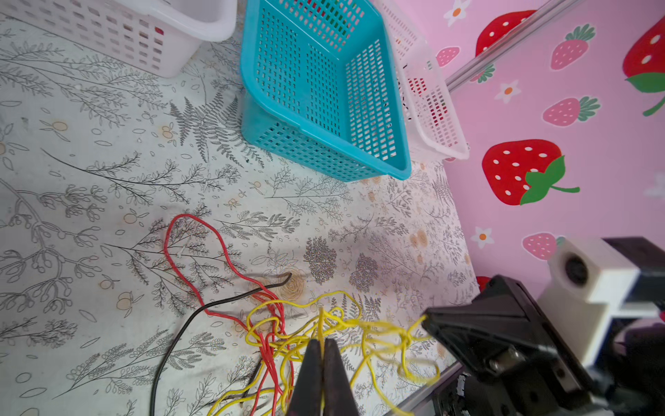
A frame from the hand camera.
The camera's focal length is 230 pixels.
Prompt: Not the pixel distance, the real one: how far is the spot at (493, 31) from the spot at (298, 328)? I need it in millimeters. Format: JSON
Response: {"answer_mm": 878}

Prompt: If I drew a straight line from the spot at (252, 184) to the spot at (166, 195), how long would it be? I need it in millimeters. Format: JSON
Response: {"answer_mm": 94}

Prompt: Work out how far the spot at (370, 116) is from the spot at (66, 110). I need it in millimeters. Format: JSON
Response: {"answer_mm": 387}

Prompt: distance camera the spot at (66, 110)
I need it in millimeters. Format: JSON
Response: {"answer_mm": 205}

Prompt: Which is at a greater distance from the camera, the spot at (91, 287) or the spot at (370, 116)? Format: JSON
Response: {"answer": "spot at (370, 116)"}

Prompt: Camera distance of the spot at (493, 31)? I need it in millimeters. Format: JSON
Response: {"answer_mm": 651}

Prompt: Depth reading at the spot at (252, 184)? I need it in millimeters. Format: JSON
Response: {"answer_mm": 297}

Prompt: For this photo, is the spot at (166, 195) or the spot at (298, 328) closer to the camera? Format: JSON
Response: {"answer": "spot at (166, 195)"}

